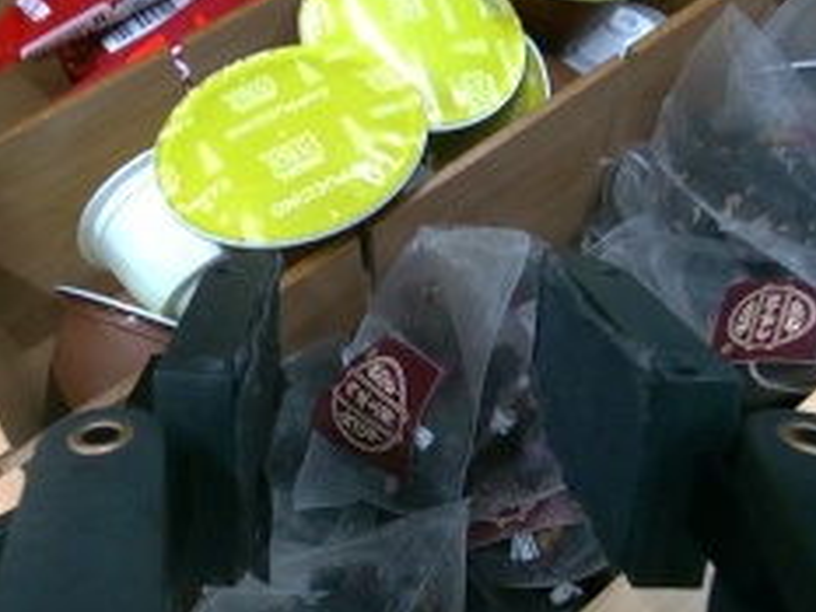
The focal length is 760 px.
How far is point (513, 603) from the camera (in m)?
0.122
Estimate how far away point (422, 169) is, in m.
0.145
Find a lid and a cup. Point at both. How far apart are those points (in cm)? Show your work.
Lid: at (288, 148), depth ≈ 14.1 cm
Cup: at (134, 239), depth ≈ 17.2 cm
Offset across the image ≈ 4.0 cm
Depth offset = 17.2 - 14.1 = 3.1 cm
Total distance = √(offset across the image² + depth offset²) = √(4.0² + 3.1²) = 5.1 cm
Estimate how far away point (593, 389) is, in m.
0.080
